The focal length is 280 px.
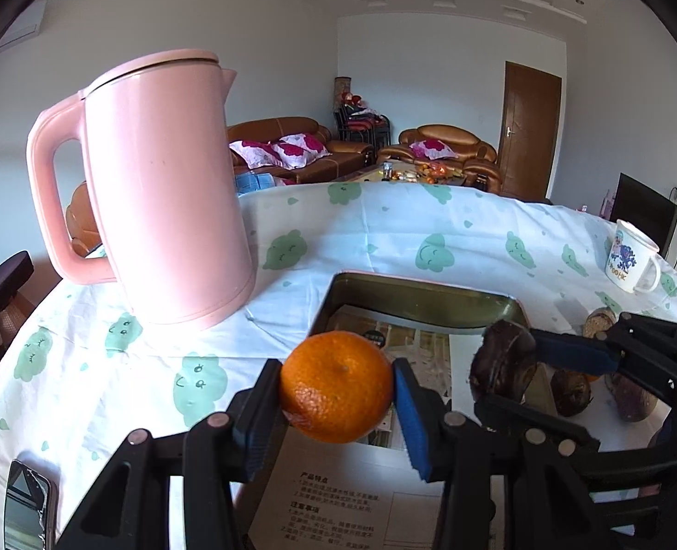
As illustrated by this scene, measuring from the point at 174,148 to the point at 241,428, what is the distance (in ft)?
0.600

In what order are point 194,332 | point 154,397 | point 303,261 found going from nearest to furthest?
point 154,397 < point 194,332 < point 303,261

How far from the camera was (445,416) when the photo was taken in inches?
2.92

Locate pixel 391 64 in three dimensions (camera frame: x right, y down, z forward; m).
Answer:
(0.792, -3.197, 3.341)

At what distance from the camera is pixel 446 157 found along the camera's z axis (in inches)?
119.23

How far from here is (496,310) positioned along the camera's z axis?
198mm

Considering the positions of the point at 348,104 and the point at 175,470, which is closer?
the point at 175,470

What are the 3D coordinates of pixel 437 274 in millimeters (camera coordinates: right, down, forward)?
(111, -1, 302)

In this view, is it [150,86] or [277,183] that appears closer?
[150,86]

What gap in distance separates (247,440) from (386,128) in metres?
4.392

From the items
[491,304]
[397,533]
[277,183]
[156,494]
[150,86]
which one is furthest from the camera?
[277,183]

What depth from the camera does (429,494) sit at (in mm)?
114

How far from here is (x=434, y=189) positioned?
1.211 ft

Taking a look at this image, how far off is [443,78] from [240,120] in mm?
2881

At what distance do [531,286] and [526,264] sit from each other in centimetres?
5.9

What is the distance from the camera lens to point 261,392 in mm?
88

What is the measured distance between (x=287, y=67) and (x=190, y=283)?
3772 millimetres

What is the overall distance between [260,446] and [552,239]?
47.5 cm

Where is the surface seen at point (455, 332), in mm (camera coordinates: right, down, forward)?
(98, 47, 219)

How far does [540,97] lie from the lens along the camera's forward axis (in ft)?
8.618

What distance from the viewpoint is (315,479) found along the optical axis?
124mm

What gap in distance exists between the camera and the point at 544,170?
123.55 inches

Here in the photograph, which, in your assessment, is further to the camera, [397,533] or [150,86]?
[150,86]
